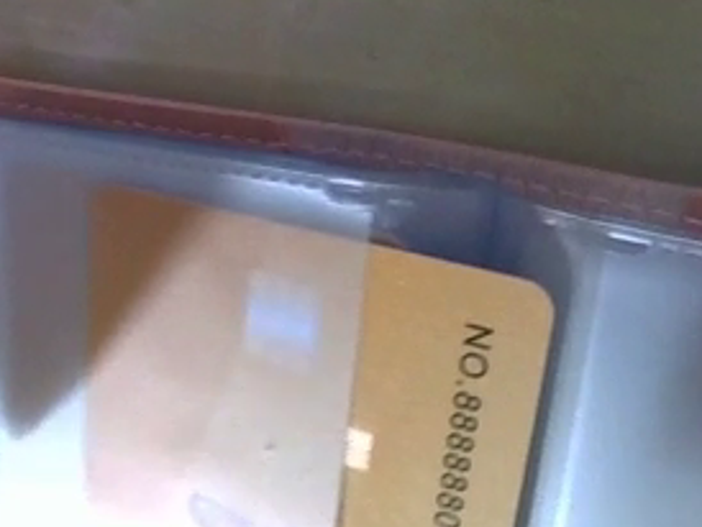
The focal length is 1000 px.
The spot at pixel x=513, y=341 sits 10 centimetres from the camera.
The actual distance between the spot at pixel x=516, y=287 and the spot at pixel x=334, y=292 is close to 2 centimetres.
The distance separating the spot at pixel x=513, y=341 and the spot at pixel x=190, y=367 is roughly 4 centimetres.
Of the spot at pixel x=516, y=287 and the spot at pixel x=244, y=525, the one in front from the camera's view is the spot at pixel x=516, y=287.
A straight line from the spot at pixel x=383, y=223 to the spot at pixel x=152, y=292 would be 3 centimetres long.
